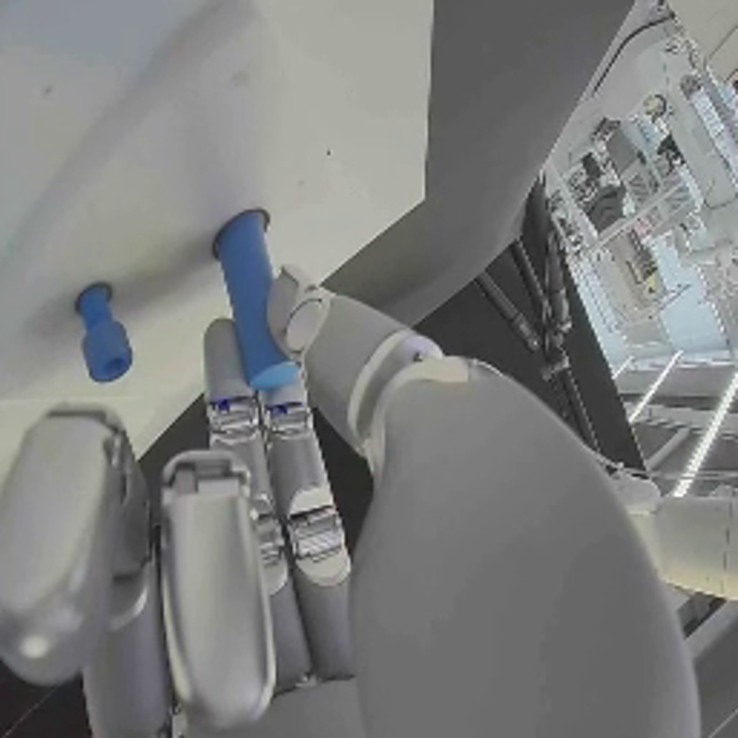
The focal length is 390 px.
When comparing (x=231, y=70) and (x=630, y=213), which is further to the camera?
(x=630, y=213)

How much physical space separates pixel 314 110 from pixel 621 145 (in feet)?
13.223

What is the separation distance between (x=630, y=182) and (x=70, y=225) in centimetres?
402.8

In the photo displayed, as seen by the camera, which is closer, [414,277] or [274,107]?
[274,107]

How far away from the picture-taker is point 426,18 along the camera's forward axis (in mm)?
104

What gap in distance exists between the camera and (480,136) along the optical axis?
0.658ft

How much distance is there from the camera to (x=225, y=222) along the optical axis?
122 mm

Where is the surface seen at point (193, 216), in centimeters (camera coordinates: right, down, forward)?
(-5.2, -3.8, 10.9)

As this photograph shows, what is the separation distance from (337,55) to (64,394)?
13.1 cm

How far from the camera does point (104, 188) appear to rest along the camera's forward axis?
7.6cm

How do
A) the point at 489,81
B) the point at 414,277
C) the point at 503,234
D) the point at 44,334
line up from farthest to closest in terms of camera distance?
the point at 503,234 > the point at 414,277 > the point at 489,81 > the point at 44,334

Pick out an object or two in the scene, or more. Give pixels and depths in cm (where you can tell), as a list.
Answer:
- shorter blue stud (99,334): 9.1 cm
- slim blue peg (251,308)

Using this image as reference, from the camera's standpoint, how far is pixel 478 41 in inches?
5.02

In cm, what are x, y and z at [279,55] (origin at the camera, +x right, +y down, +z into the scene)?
(-2.2, -6.3, 8.6)

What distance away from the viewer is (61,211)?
2.77 inches

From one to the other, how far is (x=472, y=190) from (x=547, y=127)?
2.60 inches

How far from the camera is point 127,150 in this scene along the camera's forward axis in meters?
0.074

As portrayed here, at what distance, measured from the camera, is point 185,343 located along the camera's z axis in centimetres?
16.5
